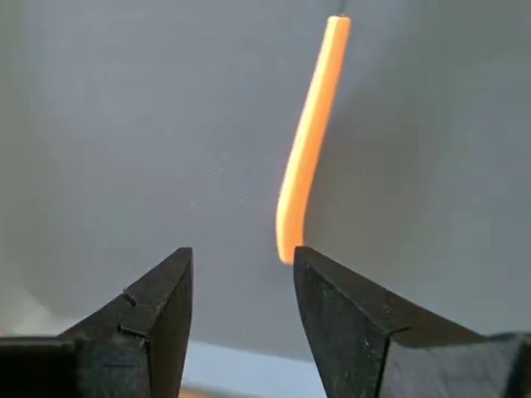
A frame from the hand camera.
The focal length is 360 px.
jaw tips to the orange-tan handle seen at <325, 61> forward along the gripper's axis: 6.6 centimeters
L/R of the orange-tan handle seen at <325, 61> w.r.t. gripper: right
